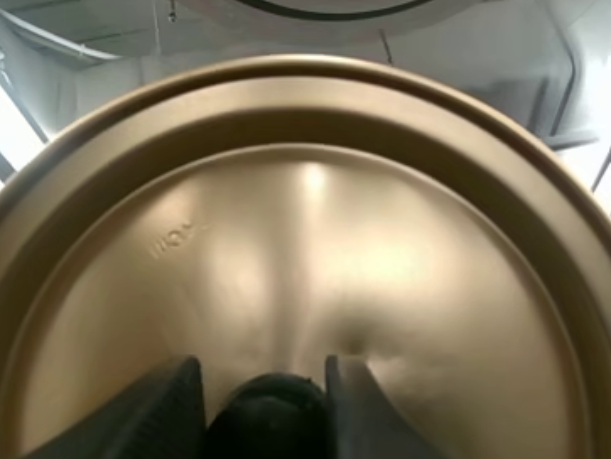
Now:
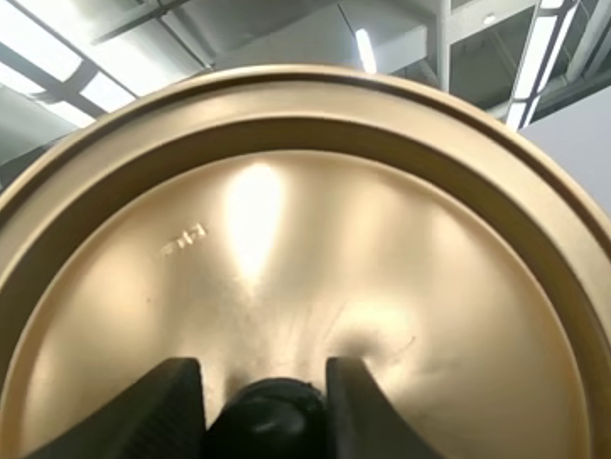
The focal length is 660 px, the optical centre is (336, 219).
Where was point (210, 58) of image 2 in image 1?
hidden
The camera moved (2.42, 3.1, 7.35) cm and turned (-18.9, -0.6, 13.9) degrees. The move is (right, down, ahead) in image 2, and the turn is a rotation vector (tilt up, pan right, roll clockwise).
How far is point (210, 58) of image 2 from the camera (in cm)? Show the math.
Same point in image 1: hidden, so can't triangulate
Estimated depth ≈ 242.1 cm
